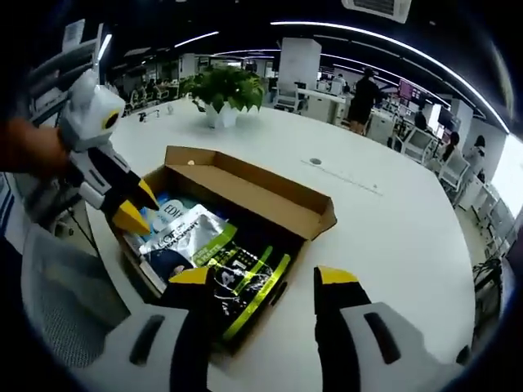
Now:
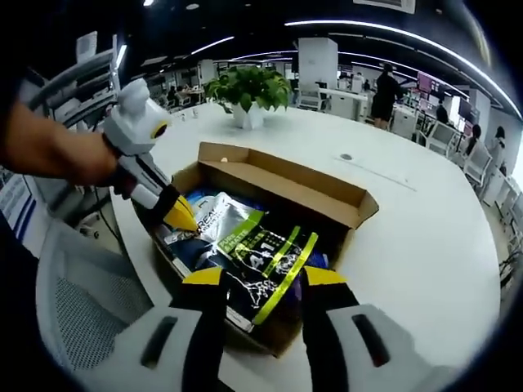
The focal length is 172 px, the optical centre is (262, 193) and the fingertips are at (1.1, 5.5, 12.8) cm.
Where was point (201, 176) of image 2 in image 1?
[167, 180]
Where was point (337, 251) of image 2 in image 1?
[291, 265]
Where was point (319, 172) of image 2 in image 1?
[284, 178]
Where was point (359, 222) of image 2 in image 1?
[316, 233]
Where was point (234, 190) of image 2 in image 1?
[201, 197]
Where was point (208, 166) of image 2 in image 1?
[173, 170]
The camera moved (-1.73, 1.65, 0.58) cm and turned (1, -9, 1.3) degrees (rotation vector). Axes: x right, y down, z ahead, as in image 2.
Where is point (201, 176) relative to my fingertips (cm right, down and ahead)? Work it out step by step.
Same point in image 1: (167, 180)
Lens distortion: too large to triangulate
Depth ≈ 32.9 cm
Right of the camera ≈ -12.1 cm
Down from the camera ≈ -3.3 cm
Offset = (right, down, depth) − fingertips = (-12.1, -3.3, 32.9) − (1.1, 5.5, 12.8) = (-13.2, -8.8, 20.1) cm
Would the fingertips close on that exact spot? no
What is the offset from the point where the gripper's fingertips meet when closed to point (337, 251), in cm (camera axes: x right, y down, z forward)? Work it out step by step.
Same point in image 1: (291, 265)
Lens distortion: too large to triangulate
Depth ≈ 17.8 cm
Right of the camera ≈ 8.8 cm
Down from the camera ≈ 6.7 cm
Offset = (right, down, depth) − fingertips = (8.8, 6.7, 17.8) − (1.1, 5.5, 12.8) = (7.7, 1.2, 5.0) cm
Would the fingertips close on that exact spot? no
